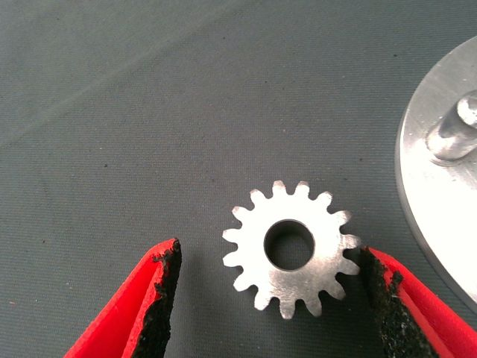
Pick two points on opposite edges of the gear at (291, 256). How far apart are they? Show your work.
True span ≈ 3.6 cm
Edges: (291, 195), (291, 318)
Span in the image = 318 − 195 = 123 px
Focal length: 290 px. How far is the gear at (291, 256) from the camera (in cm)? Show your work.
Distance from the camera = focal length × true span / span in the image = 290 × 3.6 / 123 = 8.5 cm
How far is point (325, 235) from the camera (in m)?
0.085
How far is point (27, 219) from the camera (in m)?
0.132
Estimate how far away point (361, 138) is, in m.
0.120
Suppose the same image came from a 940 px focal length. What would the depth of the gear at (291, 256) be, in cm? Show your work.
Distance from the camera = focal length × true span / span in the image = 940 × 3.6 / 123 = 27.5 cm
